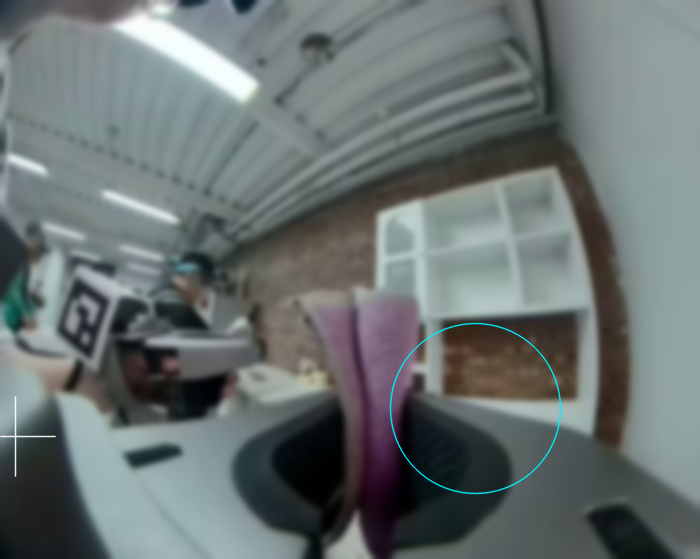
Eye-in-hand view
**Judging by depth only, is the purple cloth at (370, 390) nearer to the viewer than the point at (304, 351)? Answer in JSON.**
{"result": true}

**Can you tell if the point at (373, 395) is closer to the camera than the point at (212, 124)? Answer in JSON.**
{"result": true}

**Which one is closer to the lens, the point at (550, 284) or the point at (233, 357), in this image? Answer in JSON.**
{"result": "point at (233, 357)"}

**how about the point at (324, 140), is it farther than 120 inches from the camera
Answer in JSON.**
{"result": false}

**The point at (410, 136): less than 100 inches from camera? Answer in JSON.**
{"result": true}

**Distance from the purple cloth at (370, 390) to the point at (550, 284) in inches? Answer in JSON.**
{"result_in": 47}

